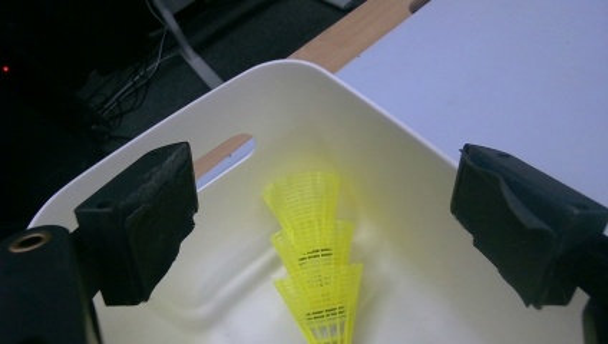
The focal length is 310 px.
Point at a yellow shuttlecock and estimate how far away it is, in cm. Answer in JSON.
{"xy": [300, 197], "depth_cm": 23.9}
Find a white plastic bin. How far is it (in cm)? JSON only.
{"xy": [438, 297], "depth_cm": 22.5}
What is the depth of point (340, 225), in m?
0.24
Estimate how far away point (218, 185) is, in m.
0.23
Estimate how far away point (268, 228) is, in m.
0.27
